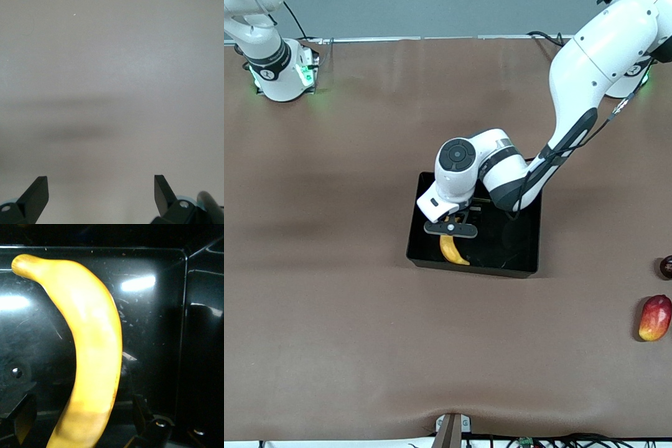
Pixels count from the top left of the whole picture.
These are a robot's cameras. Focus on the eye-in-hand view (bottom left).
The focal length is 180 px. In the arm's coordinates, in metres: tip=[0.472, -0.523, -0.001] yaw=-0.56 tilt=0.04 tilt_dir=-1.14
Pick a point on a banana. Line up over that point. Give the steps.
Banana: at (92, 350)
Going straight down, the gripper lands at: (84, 406)
Offset right in the image ≈ 0.008 m
Offset up in the image ≈ 0.058 m
Image right, in the arm's axes = (cos(yaw), sin(yaw)) = (cos(-0.56), sin(-0.56)) = (0.847, -0.531)
Image up, in the arm's axes = (-sin(yaw), cos(yaw)) = (0.531, 0.847)
Move = offset right × image right + offset up × image up = 0.008 × (0.847, -0.531) + 0.058 × (0.531, 0.847) = (0.038, 0.045) m
New position = tip + move = (0.472, -0.523) + (0.038, 0.045) = (0.510, -0.478) m
Distance to move = √(0.038² + 0.045²) = 0.059 m
Lined up before moving (within 0.02 m)? 0.059 ≥ 0.02, so no
